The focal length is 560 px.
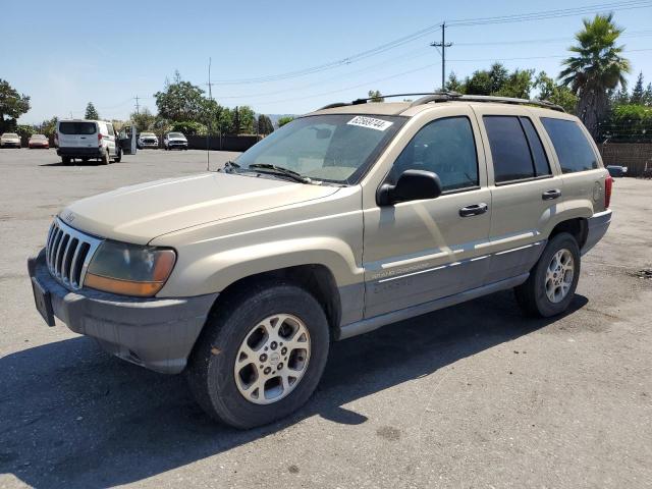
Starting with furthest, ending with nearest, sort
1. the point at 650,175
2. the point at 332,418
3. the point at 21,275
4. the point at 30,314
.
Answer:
the point at 650,175
the point at 21,275
the point at 30,314
the point at 332,418

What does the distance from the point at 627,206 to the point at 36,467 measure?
1384 cm

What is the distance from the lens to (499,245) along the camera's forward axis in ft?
13.7

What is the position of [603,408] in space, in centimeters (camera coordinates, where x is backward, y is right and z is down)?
(-340, 170, 100)

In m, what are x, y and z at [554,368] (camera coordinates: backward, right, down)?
(-3.96, 1.63, 0.88)

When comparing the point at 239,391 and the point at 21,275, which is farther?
the point at 21,275

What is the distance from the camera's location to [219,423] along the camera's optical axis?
9.98ft

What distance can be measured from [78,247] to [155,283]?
1.93 ft

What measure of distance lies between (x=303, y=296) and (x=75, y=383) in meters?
1.66

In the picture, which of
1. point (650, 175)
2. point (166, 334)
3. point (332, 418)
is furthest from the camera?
point (650, 175)

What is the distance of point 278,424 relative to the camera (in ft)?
10.3

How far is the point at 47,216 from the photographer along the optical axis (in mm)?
9727

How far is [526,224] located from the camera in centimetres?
439

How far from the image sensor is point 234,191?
3.22 metres

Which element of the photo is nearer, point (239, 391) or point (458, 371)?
point (239, 391)

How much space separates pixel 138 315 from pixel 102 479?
2.58 feet

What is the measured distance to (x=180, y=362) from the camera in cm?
276

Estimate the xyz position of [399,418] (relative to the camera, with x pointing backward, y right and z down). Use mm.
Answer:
(-3219, 427, 1005)

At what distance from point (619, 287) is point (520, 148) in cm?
267

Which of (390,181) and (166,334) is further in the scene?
(390,181)

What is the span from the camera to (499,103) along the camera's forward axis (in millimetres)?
4590

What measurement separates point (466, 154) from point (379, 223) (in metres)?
1.08

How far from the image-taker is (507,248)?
424cm
